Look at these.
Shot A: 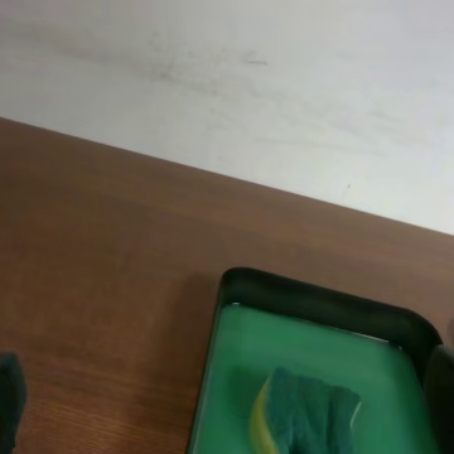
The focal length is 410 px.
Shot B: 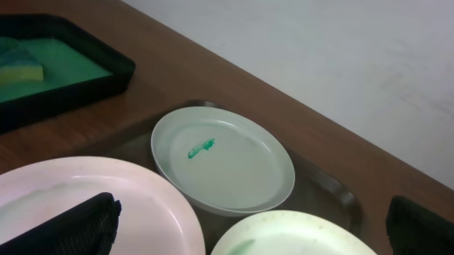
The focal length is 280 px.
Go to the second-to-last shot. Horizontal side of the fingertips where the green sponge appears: right
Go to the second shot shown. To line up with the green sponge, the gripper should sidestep left.
